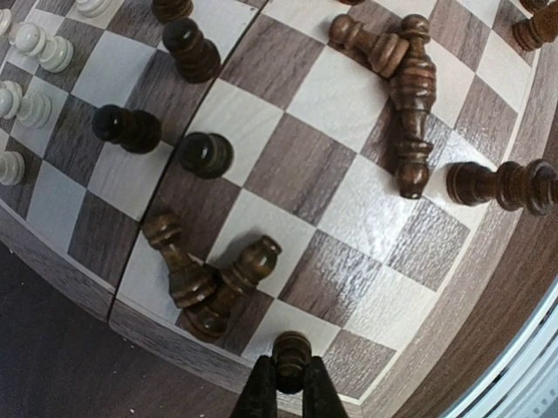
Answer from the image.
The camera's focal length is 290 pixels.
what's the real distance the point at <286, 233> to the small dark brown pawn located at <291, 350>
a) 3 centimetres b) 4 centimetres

b

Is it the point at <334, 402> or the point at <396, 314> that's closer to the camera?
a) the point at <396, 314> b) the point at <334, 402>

b

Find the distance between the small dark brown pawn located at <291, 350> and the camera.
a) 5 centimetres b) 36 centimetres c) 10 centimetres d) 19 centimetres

c

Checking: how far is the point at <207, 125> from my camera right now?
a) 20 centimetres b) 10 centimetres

b

